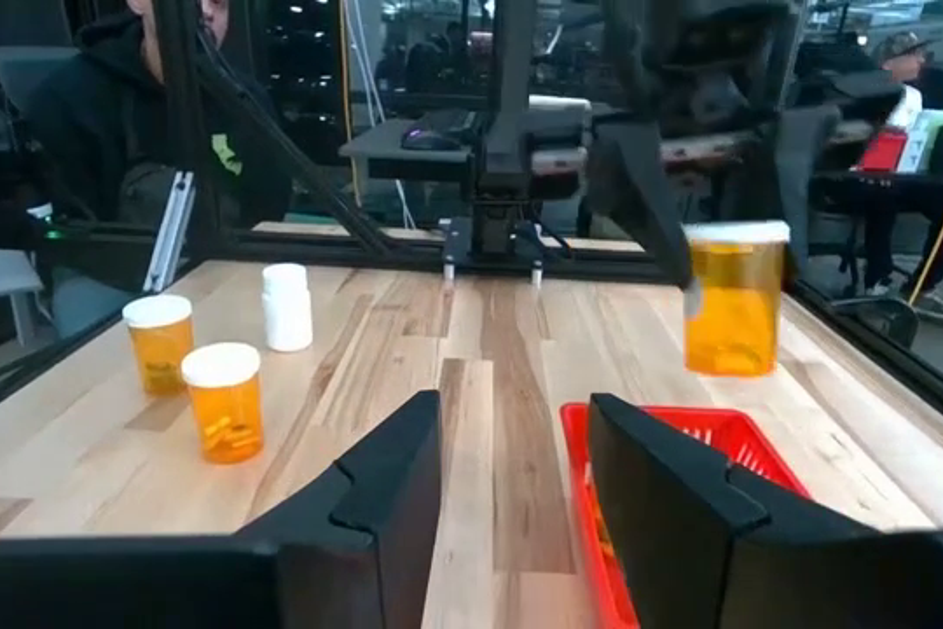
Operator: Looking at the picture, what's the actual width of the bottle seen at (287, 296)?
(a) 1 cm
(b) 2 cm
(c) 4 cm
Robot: c
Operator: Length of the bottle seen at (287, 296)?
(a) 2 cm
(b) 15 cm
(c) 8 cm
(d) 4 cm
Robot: c
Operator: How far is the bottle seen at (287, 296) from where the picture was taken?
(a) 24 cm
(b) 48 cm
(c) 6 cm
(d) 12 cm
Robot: b
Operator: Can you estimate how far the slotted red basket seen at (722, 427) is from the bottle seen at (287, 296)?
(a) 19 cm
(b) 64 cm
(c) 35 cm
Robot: c
